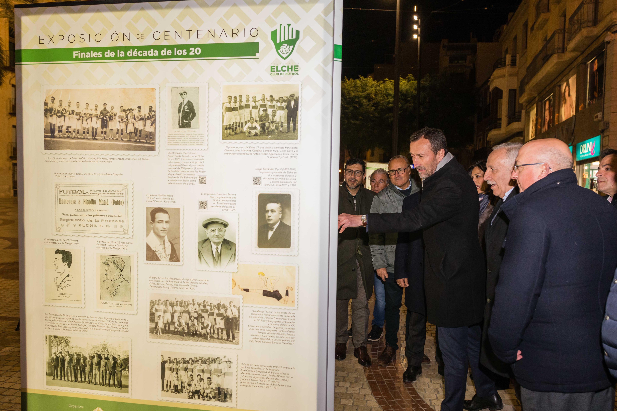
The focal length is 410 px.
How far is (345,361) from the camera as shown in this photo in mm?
5016

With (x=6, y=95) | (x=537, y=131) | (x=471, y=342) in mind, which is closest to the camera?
(x=471, y=342)

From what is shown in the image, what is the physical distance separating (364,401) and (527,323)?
2255 millimetres

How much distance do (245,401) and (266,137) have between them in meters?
1.45

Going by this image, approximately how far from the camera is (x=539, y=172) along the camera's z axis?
2336 mm

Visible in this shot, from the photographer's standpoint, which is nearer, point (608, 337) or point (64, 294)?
point (608, 337)

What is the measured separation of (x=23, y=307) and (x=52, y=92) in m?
1.29

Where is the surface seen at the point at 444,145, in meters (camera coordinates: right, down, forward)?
(1.19, -0.53, 3.60)

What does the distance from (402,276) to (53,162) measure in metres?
3.53

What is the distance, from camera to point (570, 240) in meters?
2.11

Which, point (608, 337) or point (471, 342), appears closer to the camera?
point (608, 337)

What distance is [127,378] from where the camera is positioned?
2375 millimetres

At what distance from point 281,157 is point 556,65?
19.8 metres

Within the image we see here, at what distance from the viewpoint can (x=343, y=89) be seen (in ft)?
95.3

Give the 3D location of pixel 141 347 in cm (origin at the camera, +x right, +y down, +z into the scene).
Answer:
(-96, 82, 237)

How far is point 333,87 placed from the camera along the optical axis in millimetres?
2125

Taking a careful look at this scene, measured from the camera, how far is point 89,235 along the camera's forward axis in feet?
7.86

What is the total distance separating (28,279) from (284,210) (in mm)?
1618

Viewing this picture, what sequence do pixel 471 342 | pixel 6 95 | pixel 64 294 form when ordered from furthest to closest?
pixel 6 95
pixel 471 342
pixel 64 294

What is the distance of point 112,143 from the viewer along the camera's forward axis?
2348 millimetres

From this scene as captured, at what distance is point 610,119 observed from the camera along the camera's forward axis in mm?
12742

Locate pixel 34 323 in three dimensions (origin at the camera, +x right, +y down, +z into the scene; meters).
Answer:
(-1.64, 0.70, 2.46)
